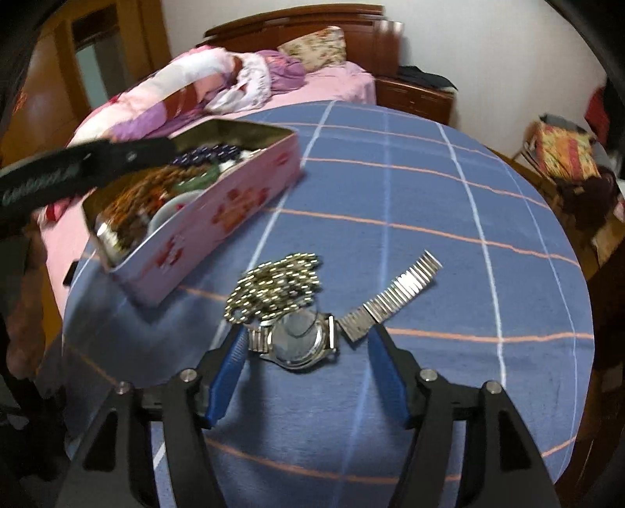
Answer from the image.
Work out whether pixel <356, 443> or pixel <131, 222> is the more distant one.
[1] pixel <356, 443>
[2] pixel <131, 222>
2
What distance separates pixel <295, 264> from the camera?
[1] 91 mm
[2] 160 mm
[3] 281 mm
2
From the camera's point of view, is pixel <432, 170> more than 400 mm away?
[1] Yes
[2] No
2
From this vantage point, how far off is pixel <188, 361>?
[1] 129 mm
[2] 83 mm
1
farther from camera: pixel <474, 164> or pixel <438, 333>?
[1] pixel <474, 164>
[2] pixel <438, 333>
1
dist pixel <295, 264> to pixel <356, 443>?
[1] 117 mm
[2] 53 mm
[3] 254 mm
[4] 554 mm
1
